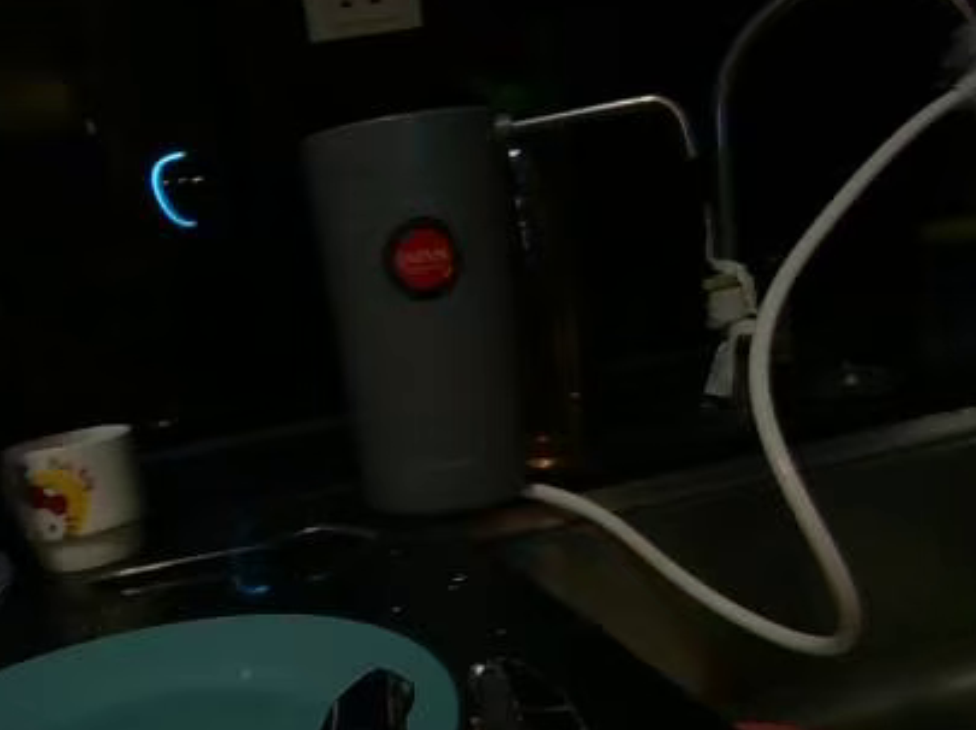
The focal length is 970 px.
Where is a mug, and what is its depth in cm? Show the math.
Location: (73, 483)
Edge pixels: (16, 513), (137, 489)
Size in pixels = √((137 - 16)² + (513 - 489)²) = 123 px
Actual size ≈ 7.7 cm
Distance = focal length · actual size / size in pixels = 970 · 7.7 / 123 = 60.7 cm
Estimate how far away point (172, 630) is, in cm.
42.7
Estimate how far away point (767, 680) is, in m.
0.670
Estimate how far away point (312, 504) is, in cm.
68.2
